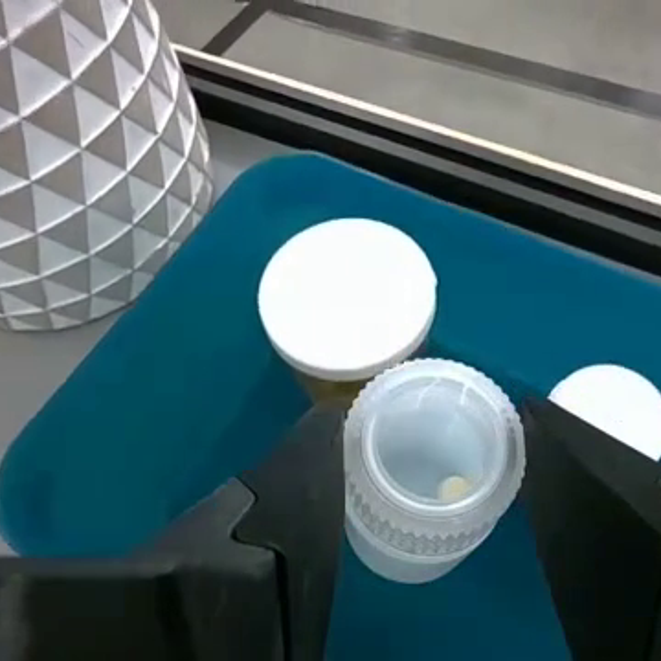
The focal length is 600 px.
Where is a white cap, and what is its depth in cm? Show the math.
Position in the image: (349, 283)
Edge pixels: (271, 337), (427, 259)
Size in pixels = √((427 - 271)² + (337 - 259)²) = 174 px
Physical size ≈ 4.4 cm
Distance from the camera = focal length · physical size / size in pixels = 600 · 4.4 / 174 = 15.2 cm
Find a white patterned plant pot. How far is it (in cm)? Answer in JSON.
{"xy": [8, 156], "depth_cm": 16.5}
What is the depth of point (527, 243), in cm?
15.8
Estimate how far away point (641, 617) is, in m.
0.067
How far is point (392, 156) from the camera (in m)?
0.243
